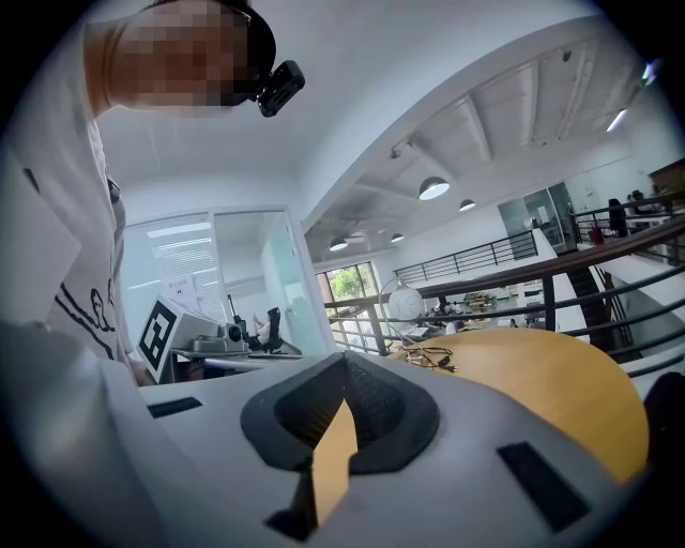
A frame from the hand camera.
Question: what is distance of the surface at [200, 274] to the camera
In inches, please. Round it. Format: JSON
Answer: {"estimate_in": 55}

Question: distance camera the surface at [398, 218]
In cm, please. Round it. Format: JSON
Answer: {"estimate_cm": 530}

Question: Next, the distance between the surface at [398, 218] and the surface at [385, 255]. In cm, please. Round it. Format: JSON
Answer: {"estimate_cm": 143}

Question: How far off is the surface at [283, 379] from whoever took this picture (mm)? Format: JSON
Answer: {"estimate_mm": 65}

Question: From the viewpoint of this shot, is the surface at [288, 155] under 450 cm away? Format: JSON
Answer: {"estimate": true}

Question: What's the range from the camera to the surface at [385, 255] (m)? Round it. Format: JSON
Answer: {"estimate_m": 6.02}

